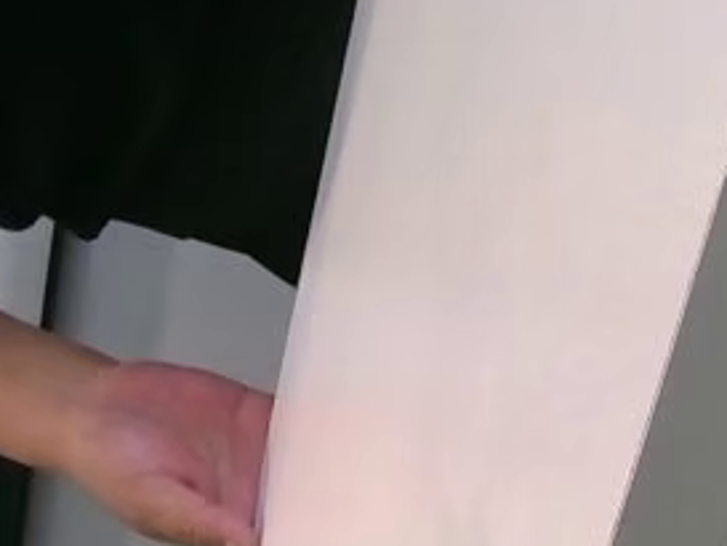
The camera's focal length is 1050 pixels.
Could you estimate how far pixel (342, 539) is from the camera?
Roughly 11.2 inches.
Need depth of pixel (456, 97) from the camera.
I'd estimate 9.9 inches.
distance from camera to pixel (408, 395)?
Somewhere near 9.3 inches.
Find the depth of pixel (712, 347).
Estimated at 4.6 inches.
depth of pixel (14, 291)
Close to 53.0 inches.
Give me the direct distance from pixel (712, 347) to pixel (342, 539).
7.3 inches or so.
What distance is pixel (246, 344) from the camera at?
Roughly 55.4 inches from the viewpoint.
Tell me the distance from the viewpoint to pixel (33, 523).
I'd say 55.1 inches.
